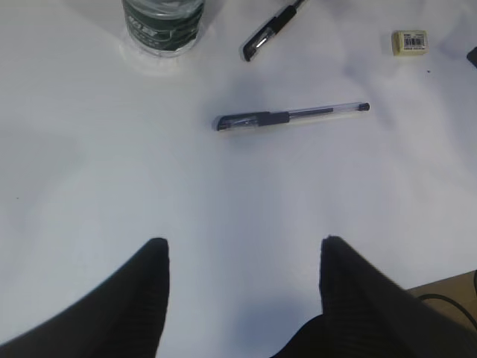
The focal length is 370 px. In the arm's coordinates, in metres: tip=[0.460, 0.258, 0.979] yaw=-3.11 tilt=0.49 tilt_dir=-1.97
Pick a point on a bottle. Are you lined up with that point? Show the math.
Bottle: pixel (162, 26)
Spot straight below the gripper: (191, 219)
Error right in the picture ≈ -0.029 m
Error up in the picture ≈ 0.137 m
Picture right, in the arm's axes = (cos(yaw), sin(yaw)) = (cos(-3.11), sin(-3.11)) = (-1.000, -0.032)
Picture up, in the arm's axes = (-sin(yaw), cos(yaw)) = (0.032, -1.000)
Move = error right × picture right + error up × picture up = -0.029 × (-1.000, -0.032) + 0.137 × (0.032, -1.000) = (0.033, -0.136) m
Goal = tip + move = (0.460, 0.258) + (0.033, -0.136) = (0.493, 0.122) m
Distance to move = √(0.033² + (-0.136)²) = 0.140 m
Lined up (within 0.02 m)? 0.140 ≥ 0.02, so no
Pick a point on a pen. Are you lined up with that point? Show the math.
Pen: pixel (258, 118)
Spot straight below the gripper: (191, 219)
Error right in the picture ≈ 0.059 m
Error up in the picture ≈ 0.090 m
Picture right, in the arm's axes = (cos(yaw), sin(yaw)) = (cos(-3.11), sin(-3.11)) = (-1.000, -0.032)
Picture up, in the arm's axes = (-sin(yaw), cos(yaw)) = (0.032, -1.000)
Move = error right × picture right + error up × picture up = 0.059 × (-1.000, -0.032) + 0.090 × (0.032, -1.000) = (-0.056, -0.092) m
Goal = tip + move = (0.460, 0.258) + (-0.056, -0.092) = (0.404, 0.166) m
Distance to move = √((-0.056)² + (-0.092)²) = 0.108 m
Lined up (within 0.02 m)? 0.108 ≥ 0.02, so no
